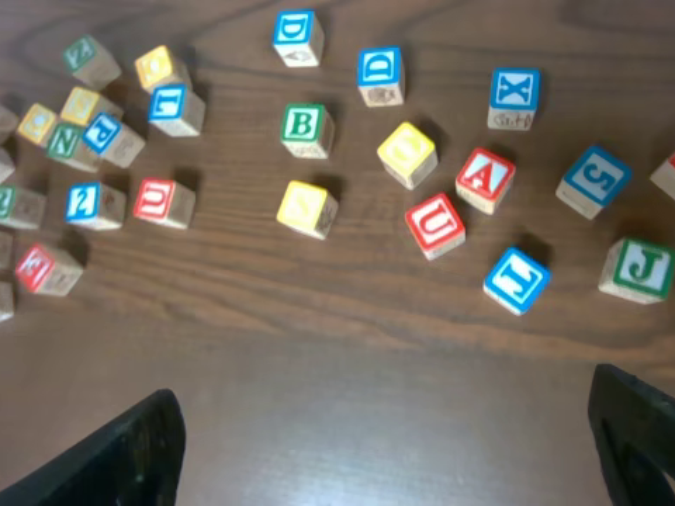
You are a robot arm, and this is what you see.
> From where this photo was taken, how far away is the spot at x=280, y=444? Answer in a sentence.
It's roughly 32.5 centimeters from the lens.
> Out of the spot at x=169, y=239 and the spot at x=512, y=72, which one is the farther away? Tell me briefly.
The spot at x=169, y=239.
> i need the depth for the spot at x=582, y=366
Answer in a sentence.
Its depth is about 27.9 centimeters.
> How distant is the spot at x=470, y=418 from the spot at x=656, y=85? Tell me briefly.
About 26.3 centimeters, straight-line.
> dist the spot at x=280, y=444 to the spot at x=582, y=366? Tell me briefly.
Looks like 21.1 centimeters.
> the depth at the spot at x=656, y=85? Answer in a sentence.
That's 29.9 centimeters.
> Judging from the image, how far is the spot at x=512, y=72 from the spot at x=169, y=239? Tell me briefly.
approx 29.2 centimeters
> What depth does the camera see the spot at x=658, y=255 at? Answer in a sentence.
The depth is 25.1 centimeters.
